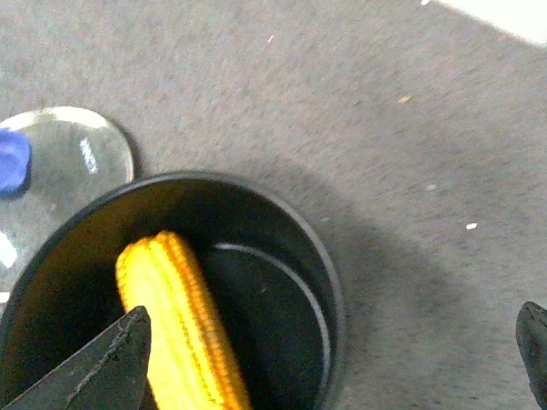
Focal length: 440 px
Operator: What's the length of the vector from the spot at (142,163) to the spot at (189,308) (meters)?
Robot: About 0.153 m, straight-line.
Operator: What's the length of the vector from the spot at (176,375) to the spot at (373,126) (meters)?
Robot: About 0.232 m, straight-line.
Operator: What's the length of the vector from the spot at (130,257) to the spot at (351,212) (meters)?
Robot: About 0.151 m, straight-line.
Operator: Looking at this photo, would you say the spot at (373,126) is nearer to the camera than the spot at (83,295)?
Robot: no
Operator: The spot at (176,375) — depth (meters)?
Robot: The spot at (176,375) sits about 0.234 m away.
Operator: Estimate how far from the lens the spot at (351,212) is. In meters, please.
Robot: Looks like 0.316 m.
Operator: Hey, which is nearer the camera, the spot at (142,163) or the spot at (130,257)?
Robot: That's the spot at (130,257).
Operator: How far back from the lens is the spot at (189,308) (meters)?
Robot: Depth: 0.251 m.
